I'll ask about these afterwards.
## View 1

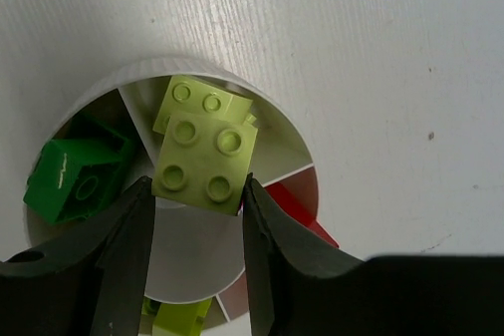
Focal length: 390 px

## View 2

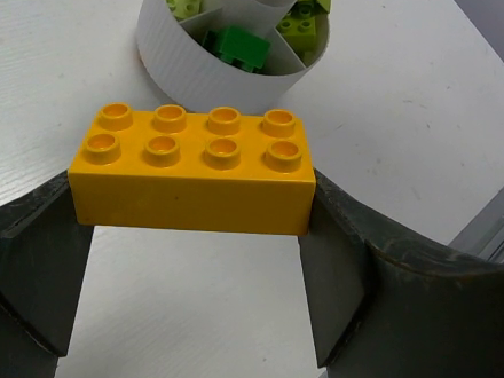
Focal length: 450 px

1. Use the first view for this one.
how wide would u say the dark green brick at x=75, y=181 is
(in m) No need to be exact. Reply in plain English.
Roughly 0.04 m.
